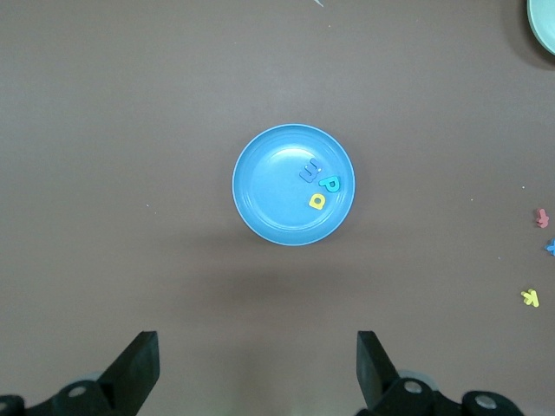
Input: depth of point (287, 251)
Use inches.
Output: 23.0 inches.
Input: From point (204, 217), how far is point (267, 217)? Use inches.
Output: 4.3 inches.
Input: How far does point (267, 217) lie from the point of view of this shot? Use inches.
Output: 22.3 inches.
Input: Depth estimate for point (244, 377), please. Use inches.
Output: 24.5 inches.
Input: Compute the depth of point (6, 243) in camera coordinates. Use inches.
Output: 22.8 inches.
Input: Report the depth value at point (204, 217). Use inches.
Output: 22.6 inches.
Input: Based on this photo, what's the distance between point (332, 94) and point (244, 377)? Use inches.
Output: 20.8 inches.
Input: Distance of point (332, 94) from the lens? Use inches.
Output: 21.3 inches.
